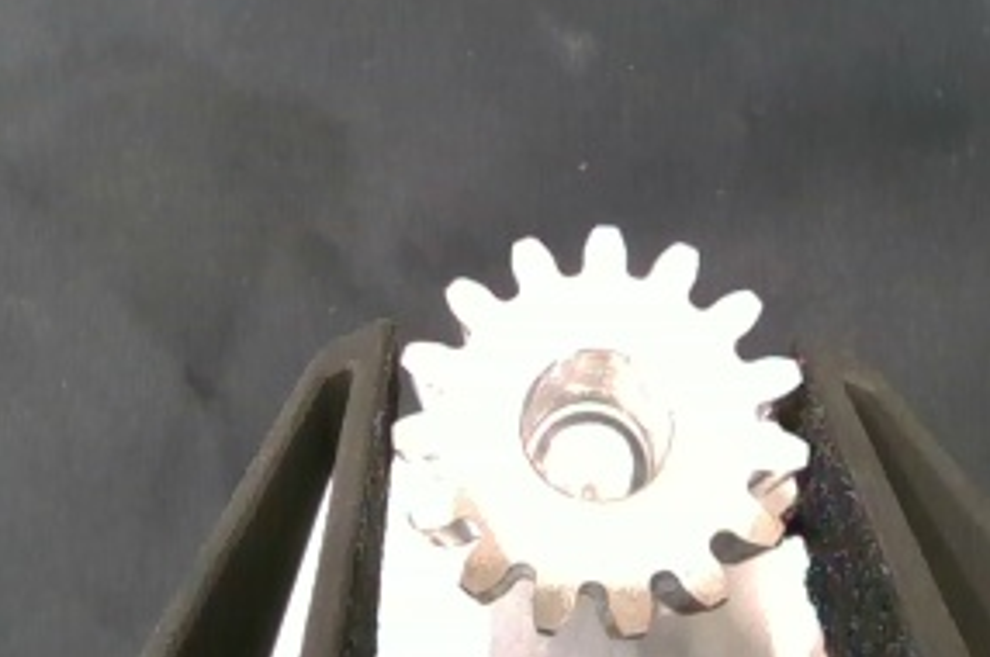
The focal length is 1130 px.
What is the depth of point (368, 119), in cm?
18.1
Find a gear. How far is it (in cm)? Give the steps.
Location: (607, 454)
Opposite edges: (583, 263), (617, 635)
Size in the image = √((617 - 583)² + (635 - 263)²) = 374 px
Actual size ≈ 3.7 cm
Distance from the camera = focal length · actual size / size in the image = 1130 · 3.7 / 374 = 11.2 cm
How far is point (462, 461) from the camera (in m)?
0.109
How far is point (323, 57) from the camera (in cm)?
18.3
